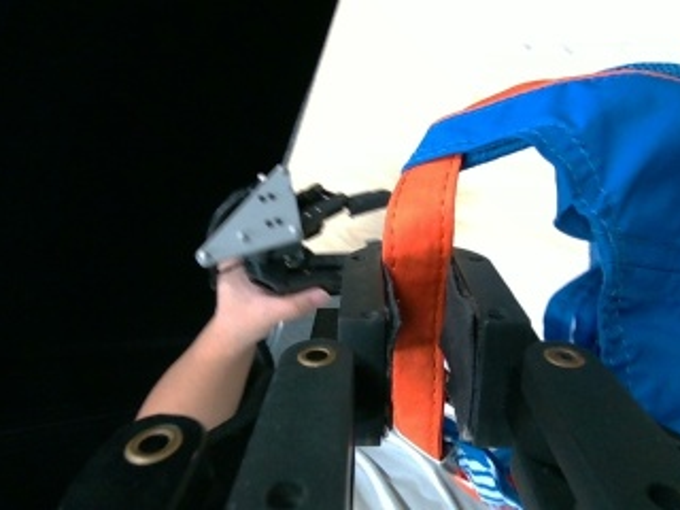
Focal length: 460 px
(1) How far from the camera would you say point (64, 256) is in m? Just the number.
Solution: 1.242
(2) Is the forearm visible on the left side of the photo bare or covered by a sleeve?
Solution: The visible forearm is bare.
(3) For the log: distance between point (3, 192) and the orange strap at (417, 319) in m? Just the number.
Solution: 1.238
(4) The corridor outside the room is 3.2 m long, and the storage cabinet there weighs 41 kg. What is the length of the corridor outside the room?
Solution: The corridor outside the room is 3.2 m long.
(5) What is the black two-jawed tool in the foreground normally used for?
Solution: It is normally used for gripping and holding objects.
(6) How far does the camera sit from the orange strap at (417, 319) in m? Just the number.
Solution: 0.114
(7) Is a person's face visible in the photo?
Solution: No, there is no face visible in the photo.
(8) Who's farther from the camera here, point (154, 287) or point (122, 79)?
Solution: point (154, 287)
